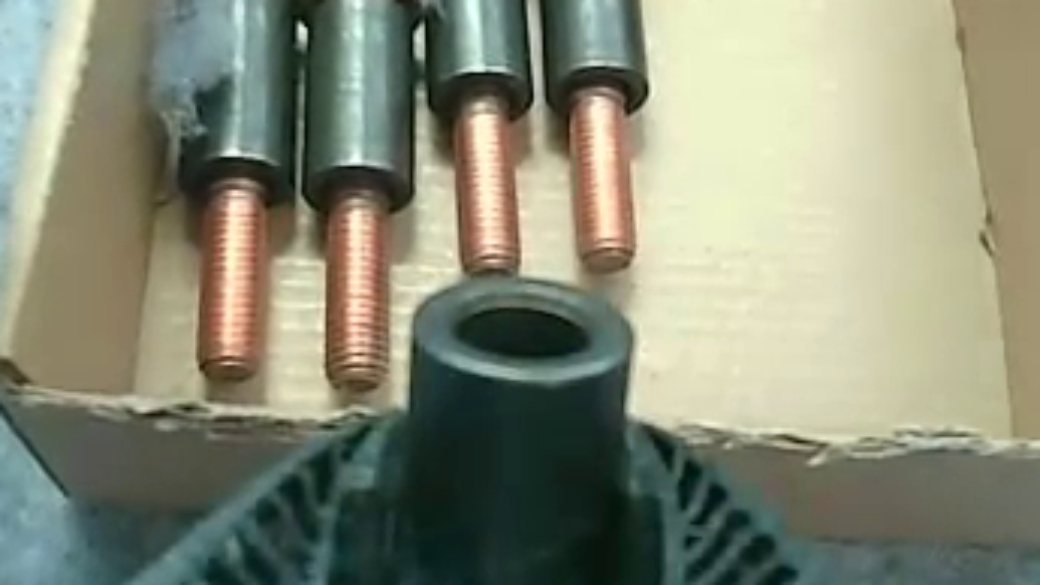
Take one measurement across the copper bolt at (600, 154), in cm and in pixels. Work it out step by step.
True size ≈ 3.2 cm
Edges: (597, 85), (607, 272)
Size in the image = √((607 - 597)² + (272 - 85)²) = 187 px
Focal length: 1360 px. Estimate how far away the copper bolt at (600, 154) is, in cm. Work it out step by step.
Depth = focal length × true size / size in the image = 1360 × 3.2 / 187 = 23.3 cm
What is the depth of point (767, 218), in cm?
23.1
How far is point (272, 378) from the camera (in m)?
0.205
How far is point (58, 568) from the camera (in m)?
0.189
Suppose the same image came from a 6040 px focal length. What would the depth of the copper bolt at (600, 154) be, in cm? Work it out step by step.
Depth = focal length × true size / size in the image = 6040 × 3.2 / 187 = 103.4 cm
